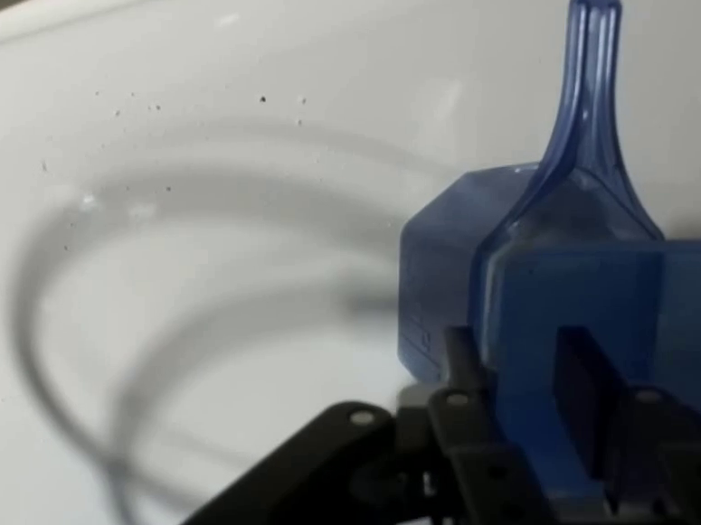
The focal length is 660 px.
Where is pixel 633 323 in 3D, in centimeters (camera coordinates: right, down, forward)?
(7.1, 1.6, 16.2)

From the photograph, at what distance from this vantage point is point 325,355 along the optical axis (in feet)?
0.77

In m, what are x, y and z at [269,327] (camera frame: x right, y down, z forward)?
(-0.027, 0.022, 0.227)

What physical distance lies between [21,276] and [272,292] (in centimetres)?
7.4

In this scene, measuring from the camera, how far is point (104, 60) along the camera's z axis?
0.20m

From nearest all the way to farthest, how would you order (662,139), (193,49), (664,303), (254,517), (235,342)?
(254,517) → (664,303) → (193,49) → (235,342) → (662,139)

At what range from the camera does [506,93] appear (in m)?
0.24

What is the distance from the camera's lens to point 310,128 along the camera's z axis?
21.8cm

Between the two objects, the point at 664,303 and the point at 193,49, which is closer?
the point at 664,303

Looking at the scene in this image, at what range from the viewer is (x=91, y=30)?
19.7 cm

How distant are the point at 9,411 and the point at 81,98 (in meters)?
0.10

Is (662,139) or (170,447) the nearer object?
(170,447)

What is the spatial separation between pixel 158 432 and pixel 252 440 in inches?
1.24

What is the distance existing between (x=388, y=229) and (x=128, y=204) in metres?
0.08

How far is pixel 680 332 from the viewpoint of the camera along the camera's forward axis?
0.16 metres

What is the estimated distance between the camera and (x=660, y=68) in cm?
25.6

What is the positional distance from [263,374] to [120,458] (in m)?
0.05

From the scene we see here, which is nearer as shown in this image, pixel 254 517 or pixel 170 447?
pixel 254 517

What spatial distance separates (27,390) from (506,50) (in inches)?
7.59

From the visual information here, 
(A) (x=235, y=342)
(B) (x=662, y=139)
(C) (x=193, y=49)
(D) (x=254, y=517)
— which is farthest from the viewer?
(B) (x=662, y=139)

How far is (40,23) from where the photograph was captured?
7.85 inches

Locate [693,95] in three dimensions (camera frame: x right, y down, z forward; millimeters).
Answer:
(139, -68, 263)

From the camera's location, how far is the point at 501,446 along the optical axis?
0.10 m
